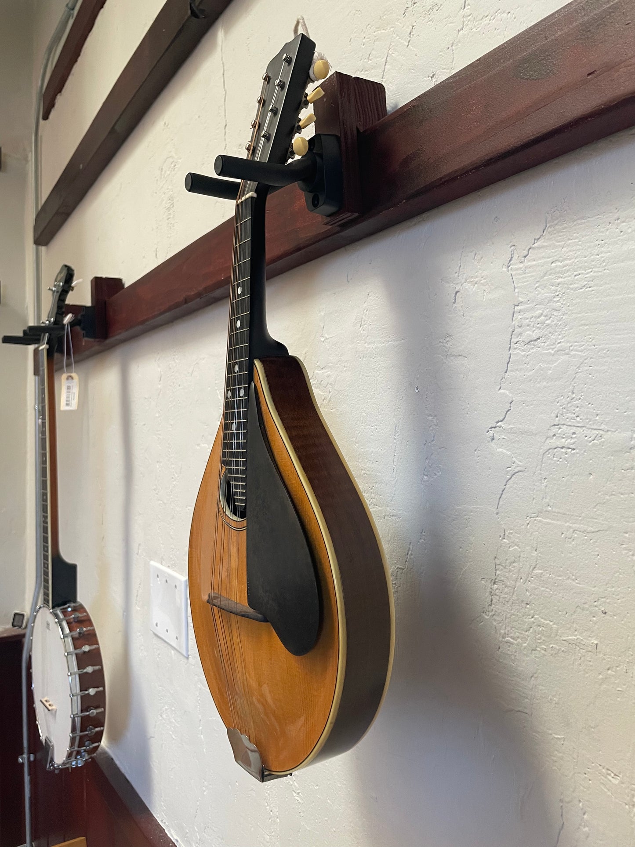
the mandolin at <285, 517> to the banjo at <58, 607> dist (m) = 0.808
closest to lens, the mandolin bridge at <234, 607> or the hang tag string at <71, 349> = mandolin bridge
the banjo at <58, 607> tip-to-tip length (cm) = 77.1
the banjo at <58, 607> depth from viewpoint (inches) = 53.8
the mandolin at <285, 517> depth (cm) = 68.5
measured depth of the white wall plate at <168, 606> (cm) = 116.3
